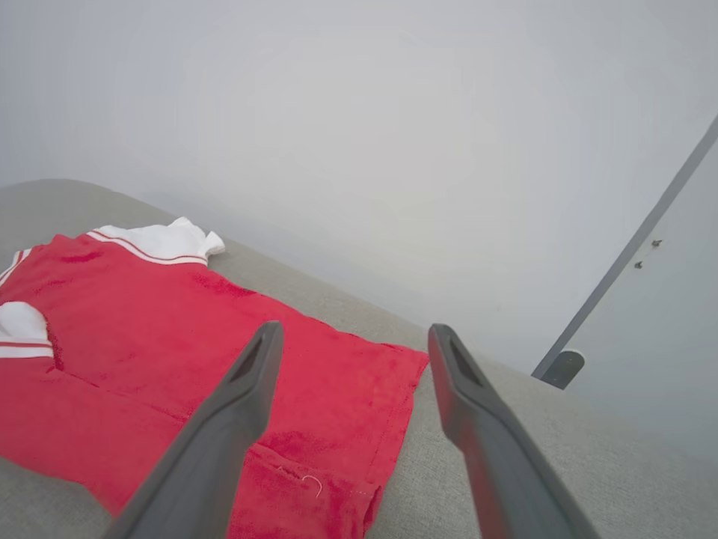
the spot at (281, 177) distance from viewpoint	25.1 inches
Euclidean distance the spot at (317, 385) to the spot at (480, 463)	10.4 inches
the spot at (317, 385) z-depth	12.6 inches
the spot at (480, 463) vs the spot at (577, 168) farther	the spot at (577, 168)
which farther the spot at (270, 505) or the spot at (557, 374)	the spot at (557, 374)
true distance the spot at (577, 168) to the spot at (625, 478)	13.0 inches
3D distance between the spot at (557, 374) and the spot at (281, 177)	24.6 inches
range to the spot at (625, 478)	12.8 inches
